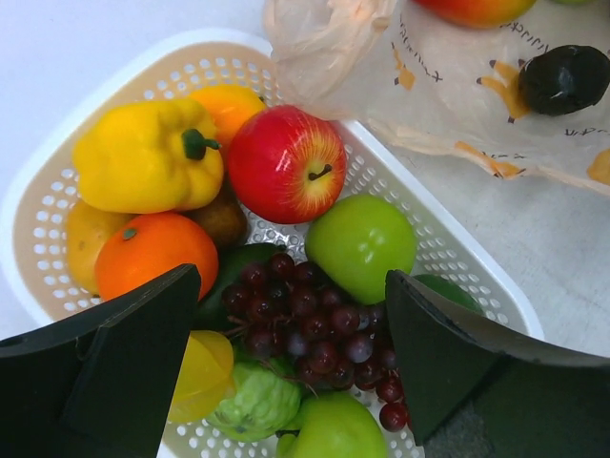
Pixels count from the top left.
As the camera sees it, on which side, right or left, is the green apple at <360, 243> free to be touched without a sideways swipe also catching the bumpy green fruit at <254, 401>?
Right
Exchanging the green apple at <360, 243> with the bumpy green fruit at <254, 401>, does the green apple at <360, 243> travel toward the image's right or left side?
Left
